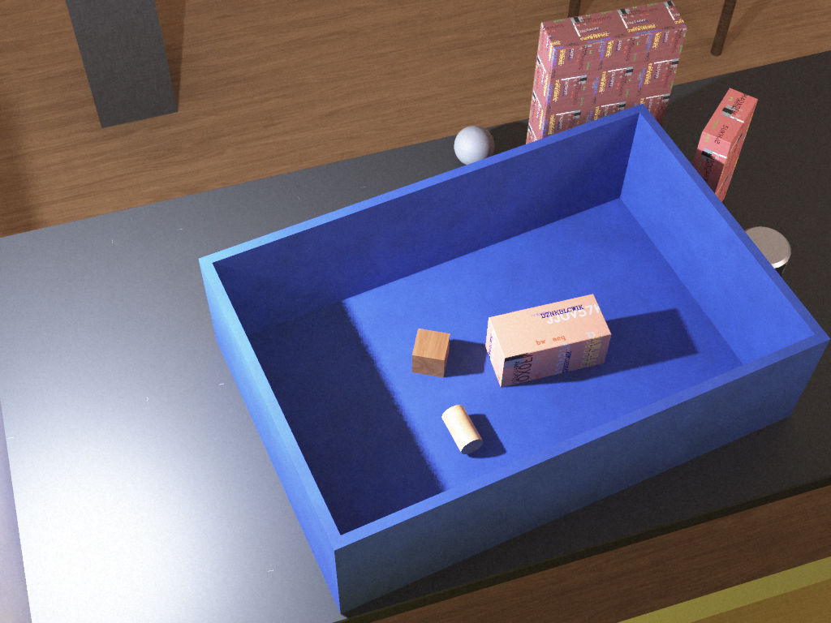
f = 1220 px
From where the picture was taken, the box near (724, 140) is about 4.9 ft away.
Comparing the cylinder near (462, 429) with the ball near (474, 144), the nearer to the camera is the cylinder.
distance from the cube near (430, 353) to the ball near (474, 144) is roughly 1.1 ft
